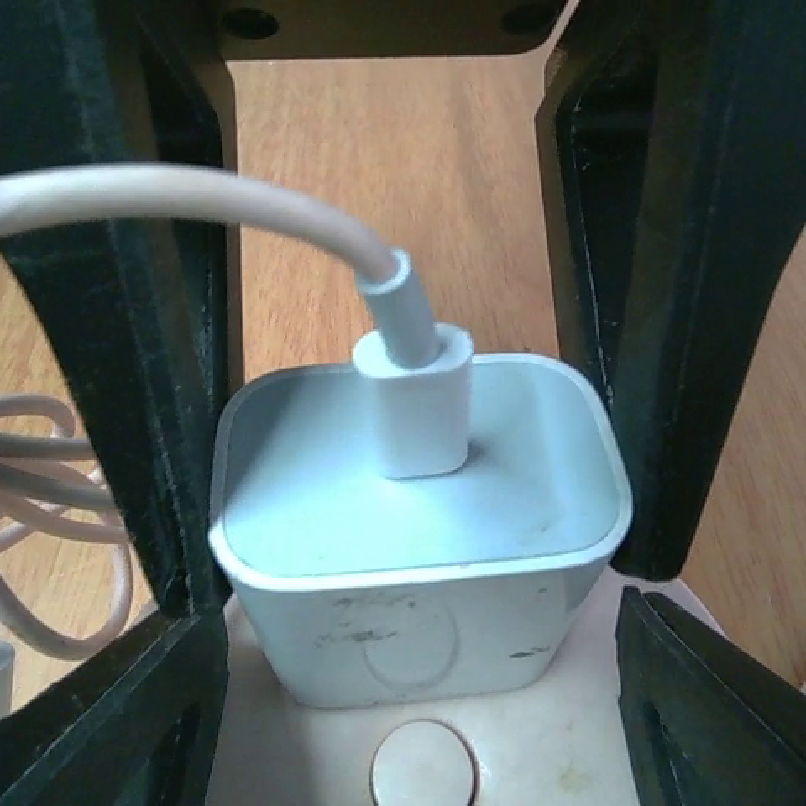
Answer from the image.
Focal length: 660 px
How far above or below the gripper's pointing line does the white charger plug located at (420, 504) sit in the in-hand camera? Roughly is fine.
0.03 m up.
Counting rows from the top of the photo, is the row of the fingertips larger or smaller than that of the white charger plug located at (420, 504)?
Larger.
